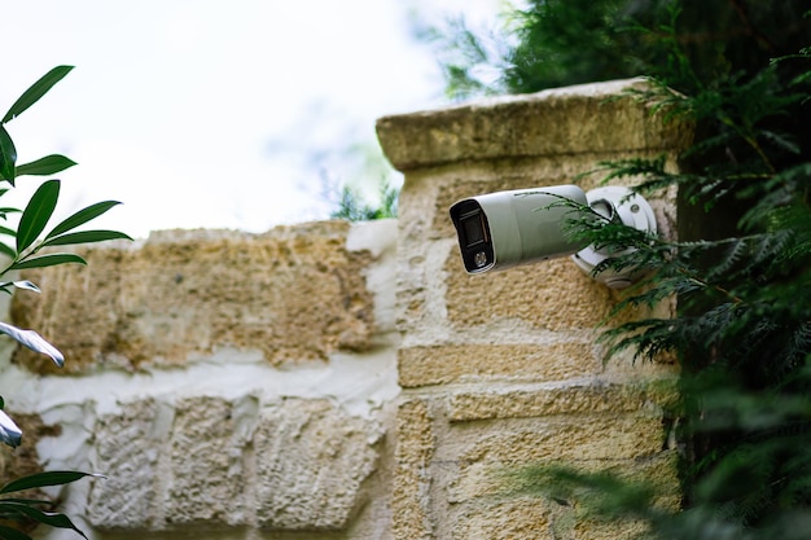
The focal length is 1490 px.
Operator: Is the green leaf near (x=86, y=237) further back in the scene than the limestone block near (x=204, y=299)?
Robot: No
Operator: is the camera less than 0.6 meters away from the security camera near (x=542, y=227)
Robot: No
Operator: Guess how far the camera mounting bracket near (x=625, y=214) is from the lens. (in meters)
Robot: 1.540 meters.
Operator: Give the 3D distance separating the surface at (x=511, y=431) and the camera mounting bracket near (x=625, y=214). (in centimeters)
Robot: That's roughly 25.4 centimeters.
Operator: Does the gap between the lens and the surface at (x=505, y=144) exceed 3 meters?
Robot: No
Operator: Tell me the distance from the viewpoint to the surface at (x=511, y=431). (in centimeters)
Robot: Roughly 152.4 centimeters.
